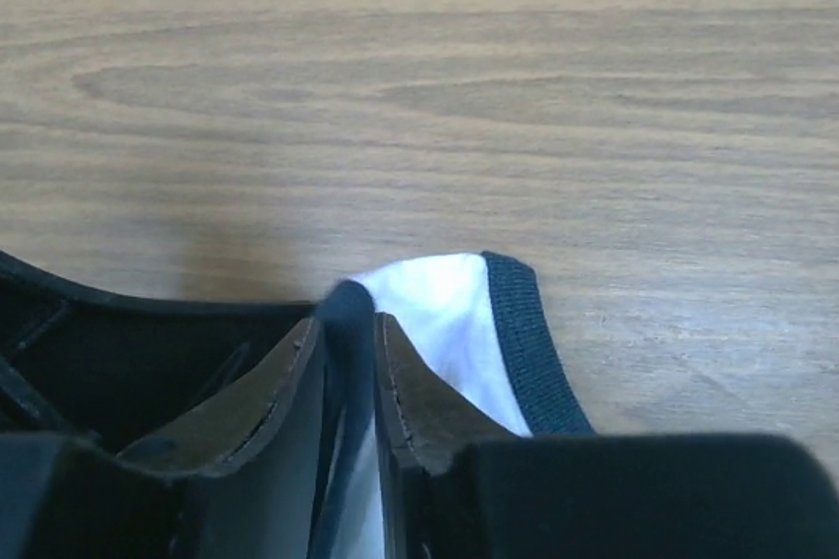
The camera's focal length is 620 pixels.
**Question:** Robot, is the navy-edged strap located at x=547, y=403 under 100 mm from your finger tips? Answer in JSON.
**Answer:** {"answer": true}

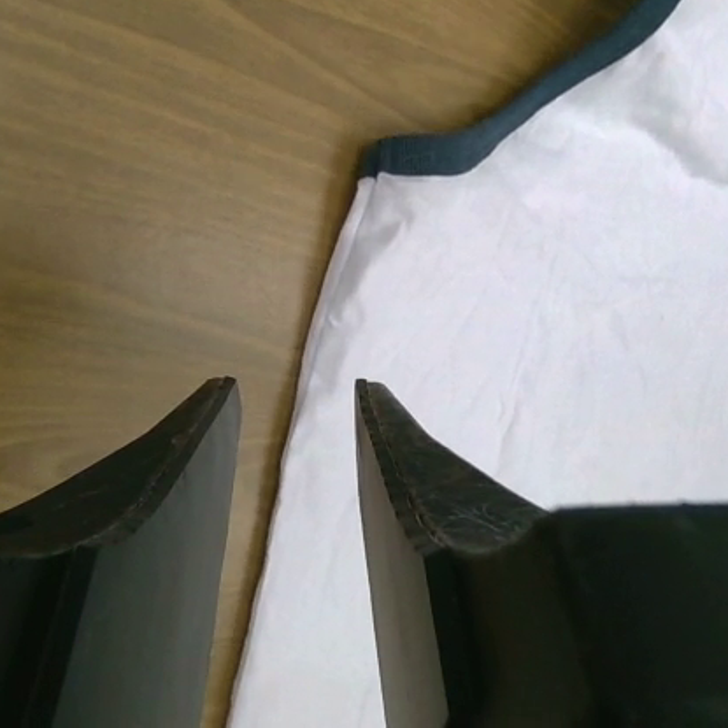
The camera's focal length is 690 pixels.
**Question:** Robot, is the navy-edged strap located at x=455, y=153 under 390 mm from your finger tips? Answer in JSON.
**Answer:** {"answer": true}

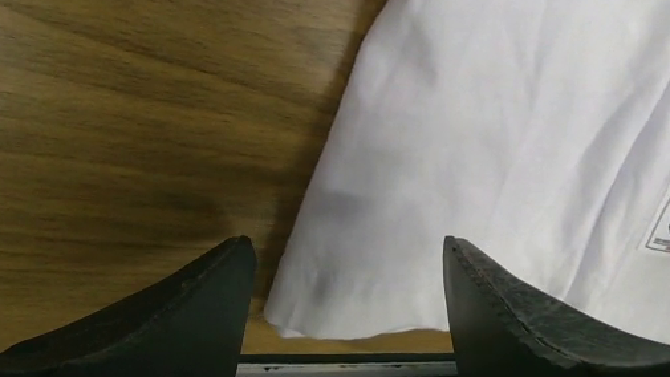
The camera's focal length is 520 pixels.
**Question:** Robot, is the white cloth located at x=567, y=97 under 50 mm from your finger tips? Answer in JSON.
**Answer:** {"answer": false}

